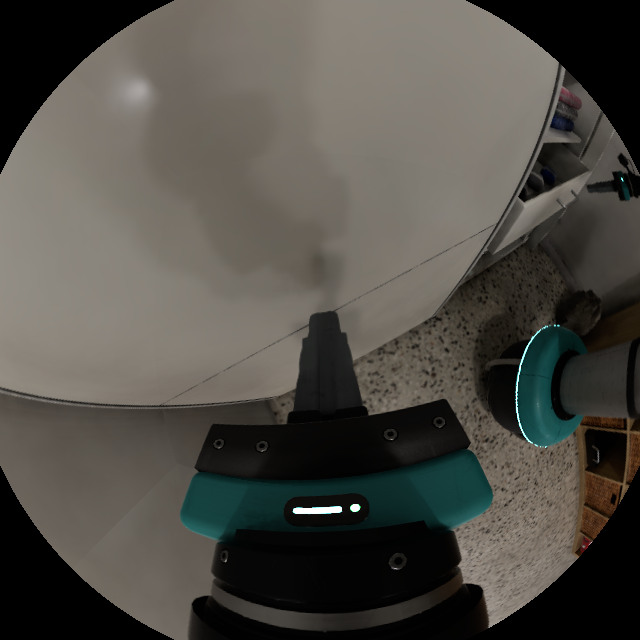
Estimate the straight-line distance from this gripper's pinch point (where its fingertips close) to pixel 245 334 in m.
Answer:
0.104

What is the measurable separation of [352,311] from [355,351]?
13.81 inches

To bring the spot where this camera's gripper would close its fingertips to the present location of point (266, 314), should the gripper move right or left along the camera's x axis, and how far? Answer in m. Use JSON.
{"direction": "left", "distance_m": 0.057}

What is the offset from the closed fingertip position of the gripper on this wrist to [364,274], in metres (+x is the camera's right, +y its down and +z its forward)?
(0.044, -0.050, 0.052)

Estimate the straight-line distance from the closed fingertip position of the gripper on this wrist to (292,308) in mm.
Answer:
62

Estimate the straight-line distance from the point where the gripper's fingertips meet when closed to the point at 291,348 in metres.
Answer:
0.182

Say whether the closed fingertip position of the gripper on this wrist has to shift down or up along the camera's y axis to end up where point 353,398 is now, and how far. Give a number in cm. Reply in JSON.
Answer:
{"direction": "down", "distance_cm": 3.0}

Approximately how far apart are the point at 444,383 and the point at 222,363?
0.796m

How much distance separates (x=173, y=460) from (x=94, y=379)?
1.041 feet

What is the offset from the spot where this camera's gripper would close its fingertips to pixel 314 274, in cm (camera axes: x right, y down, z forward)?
(-0.8, -4.1, 1.3)

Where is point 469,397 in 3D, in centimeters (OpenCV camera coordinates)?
(60.4, 31.3, 66.7)

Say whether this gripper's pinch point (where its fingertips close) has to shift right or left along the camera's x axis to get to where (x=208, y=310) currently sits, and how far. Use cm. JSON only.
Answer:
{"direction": "left", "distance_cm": 9.5}

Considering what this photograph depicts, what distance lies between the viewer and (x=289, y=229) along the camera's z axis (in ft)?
0.406

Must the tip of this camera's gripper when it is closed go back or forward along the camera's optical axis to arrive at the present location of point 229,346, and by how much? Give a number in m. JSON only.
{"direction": "forward", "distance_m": 0.064}

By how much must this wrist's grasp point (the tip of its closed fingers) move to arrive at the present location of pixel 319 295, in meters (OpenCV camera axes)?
(-0.004, -0.027, 0.052)

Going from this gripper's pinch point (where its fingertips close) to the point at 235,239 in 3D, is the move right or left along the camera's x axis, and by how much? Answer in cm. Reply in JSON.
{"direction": "left", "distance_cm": 5.3}

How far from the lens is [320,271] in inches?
7.13

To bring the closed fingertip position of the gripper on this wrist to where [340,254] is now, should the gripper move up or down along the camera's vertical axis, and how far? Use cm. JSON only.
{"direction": "up", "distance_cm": 5.6}

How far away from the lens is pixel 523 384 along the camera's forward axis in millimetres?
346

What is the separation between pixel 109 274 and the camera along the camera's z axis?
77 millimetres
